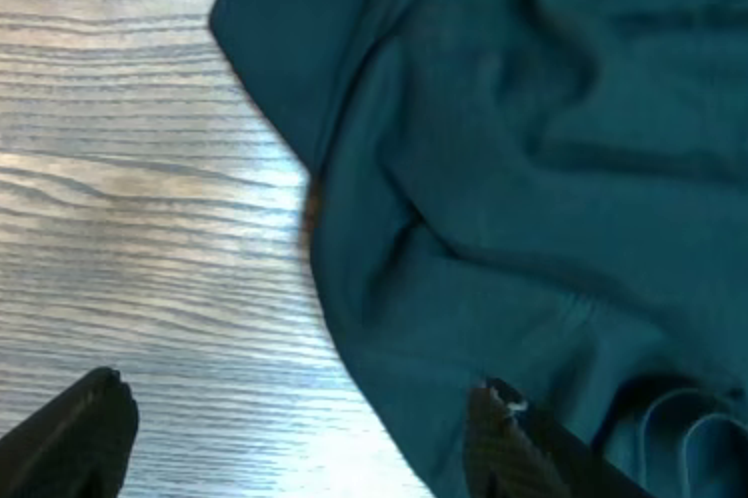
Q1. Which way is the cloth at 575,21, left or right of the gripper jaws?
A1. right

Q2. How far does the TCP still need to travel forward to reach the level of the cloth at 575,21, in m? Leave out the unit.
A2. 0.181

